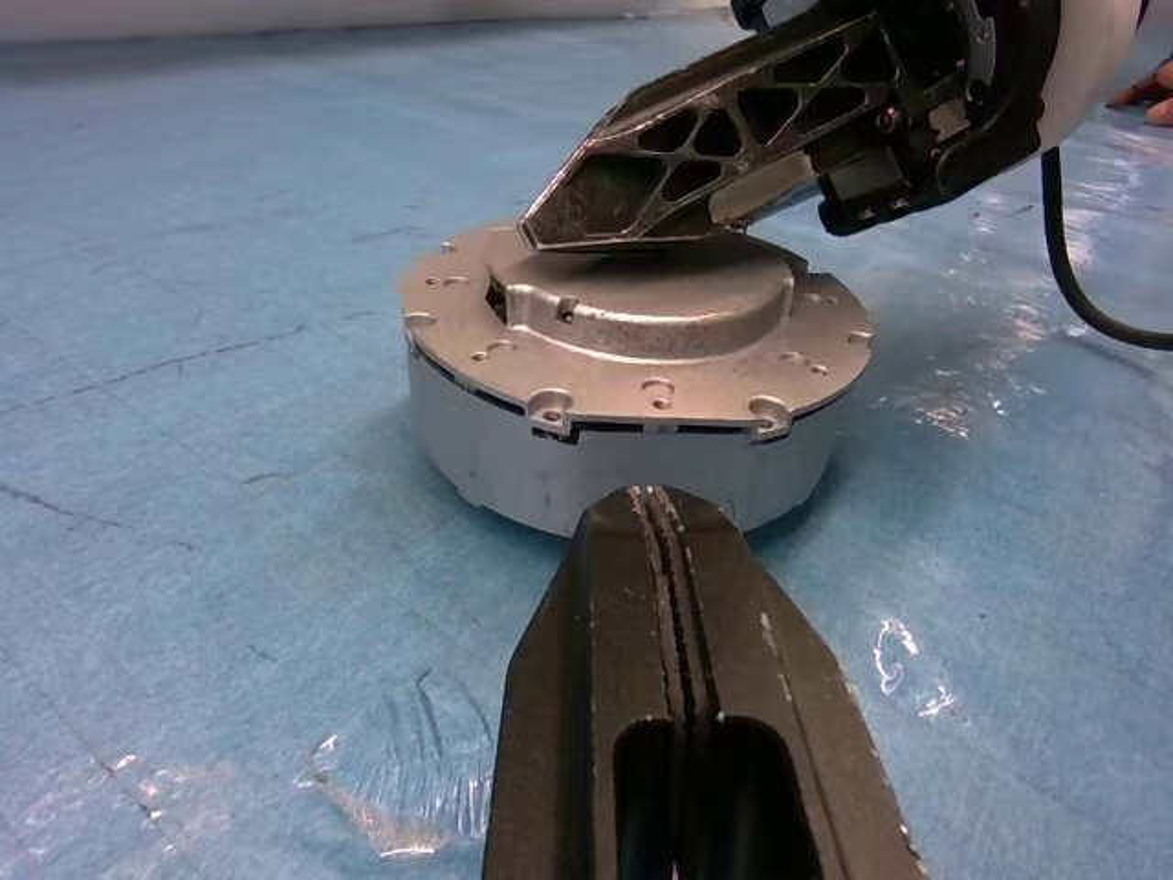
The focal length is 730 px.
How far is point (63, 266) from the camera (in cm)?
22.0
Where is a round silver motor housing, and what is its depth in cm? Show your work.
Location: (576, 376)
Endpoints: (412, 376), (846, 390)
Apparent size = √((846 - 412)² + (390 - 376)²) = 434 px
Real size ≈ 7.6 cm
Depth = focal length × real size / apparent size = 730 × 7.6 / 434 = 12.8 cm
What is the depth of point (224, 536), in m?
0.134
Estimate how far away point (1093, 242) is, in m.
0.318
